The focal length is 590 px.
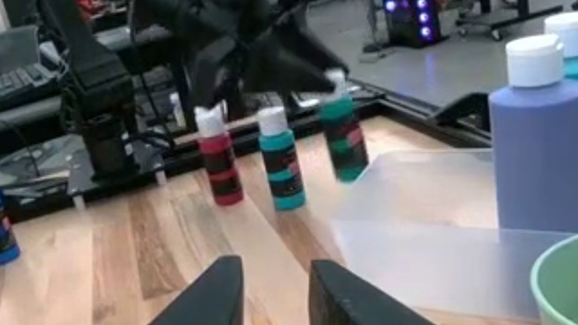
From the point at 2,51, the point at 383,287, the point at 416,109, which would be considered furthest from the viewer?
the point at 2,51

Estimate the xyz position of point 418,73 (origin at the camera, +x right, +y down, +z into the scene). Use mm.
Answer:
(848, -595, 4064)

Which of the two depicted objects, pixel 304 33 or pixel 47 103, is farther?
pixel 47 103

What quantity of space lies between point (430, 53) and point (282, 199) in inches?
161.69

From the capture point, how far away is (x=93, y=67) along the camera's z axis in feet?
2.250

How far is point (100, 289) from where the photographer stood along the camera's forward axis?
0.507m

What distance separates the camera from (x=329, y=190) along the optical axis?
615 millimetres

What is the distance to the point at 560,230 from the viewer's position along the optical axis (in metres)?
0.357

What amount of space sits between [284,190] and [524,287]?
27.6 centimetres

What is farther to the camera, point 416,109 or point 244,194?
point 416,109

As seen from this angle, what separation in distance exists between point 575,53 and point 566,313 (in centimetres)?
16.8

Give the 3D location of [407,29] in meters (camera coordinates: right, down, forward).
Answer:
(0.896, -1.023, 4.698)

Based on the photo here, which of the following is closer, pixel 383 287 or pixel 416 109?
pixel 383 287

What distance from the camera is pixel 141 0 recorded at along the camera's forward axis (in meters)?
0.537

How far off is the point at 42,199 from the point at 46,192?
0.057ft

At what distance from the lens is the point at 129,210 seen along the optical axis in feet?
2.207

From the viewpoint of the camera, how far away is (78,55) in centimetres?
67.9

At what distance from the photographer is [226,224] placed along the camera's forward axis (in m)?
0.585

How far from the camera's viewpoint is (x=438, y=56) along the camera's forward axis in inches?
172.44

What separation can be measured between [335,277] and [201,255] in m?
0.450

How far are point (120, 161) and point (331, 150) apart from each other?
309mm

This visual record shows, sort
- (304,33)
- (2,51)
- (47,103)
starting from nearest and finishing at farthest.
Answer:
(304,33) < (47,103) < (2,51)

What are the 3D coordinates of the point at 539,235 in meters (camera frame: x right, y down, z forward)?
(0.135, 0.040, 0.335)
